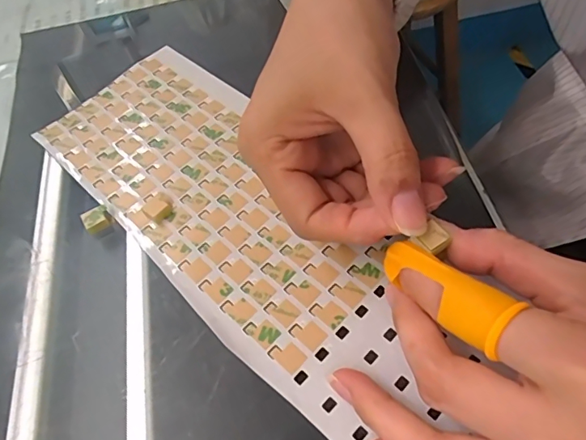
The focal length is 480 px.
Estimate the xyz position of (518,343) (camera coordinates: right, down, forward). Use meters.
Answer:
(0.063, 0.034, 0.132)

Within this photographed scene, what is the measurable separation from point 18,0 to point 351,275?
339 mm

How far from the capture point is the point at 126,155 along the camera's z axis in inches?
10.05

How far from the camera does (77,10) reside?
0.35 metres

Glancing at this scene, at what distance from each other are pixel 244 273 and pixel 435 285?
3.48 inches

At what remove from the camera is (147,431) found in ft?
2.45

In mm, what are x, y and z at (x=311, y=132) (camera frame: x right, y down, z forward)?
(7, -34, 183)

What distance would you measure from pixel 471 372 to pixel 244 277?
0.336 feet

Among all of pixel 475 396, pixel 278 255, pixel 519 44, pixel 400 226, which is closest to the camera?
pixel 475 396

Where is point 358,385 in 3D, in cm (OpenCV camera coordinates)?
(2.3, 5.7, 16.5)

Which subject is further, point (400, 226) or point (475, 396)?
point (400, 226)

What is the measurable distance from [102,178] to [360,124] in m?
0.15

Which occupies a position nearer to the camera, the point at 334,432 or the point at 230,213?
the point at 334,432

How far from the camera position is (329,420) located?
0.17 m

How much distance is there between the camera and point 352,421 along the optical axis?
17.1 centimetres

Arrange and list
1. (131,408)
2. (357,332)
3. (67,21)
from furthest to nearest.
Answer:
(131,408) > (67,21) > (357,332)

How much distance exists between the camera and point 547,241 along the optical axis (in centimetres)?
36.4

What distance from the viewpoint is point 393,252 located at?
0.580ft

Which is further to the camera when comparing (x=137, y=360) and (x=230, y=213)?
(x=137, y=360)

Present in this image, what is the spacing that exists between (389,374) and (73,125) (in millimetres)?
219

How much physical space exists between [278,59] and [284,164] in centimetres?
4.4

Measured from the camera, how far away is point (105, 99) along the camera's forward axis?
0.28 meters

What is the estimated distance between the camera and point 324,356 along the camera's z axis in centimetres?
18.5
